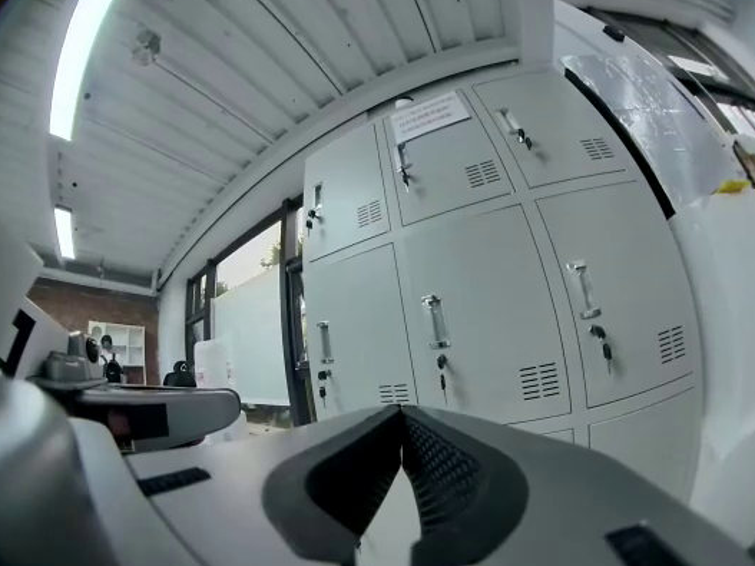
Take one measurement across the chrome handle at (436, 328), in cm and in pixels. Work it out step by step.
Actual size ≈ 10.5 cm
Endpoints: (431, 296), (440, 346)
Size in pixels = √((440 - 431)² + (346 - 296)²) = 51 px
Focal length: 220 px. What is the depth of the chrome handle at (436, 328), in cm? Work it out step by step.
Distance = focal length · actual size / size in pixels = 220 · 10.5 / 51 = 45.3 cm
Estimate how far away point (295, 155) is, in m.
1.488
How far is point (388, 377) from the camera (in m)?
0.457
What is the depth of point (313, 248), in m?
0.597
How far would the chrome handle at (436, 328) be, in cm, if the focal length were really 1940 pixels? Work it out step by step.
Distance = focal length · actual size / size in pixels = 1940 · 10.5 / 51 = 399.4 cm
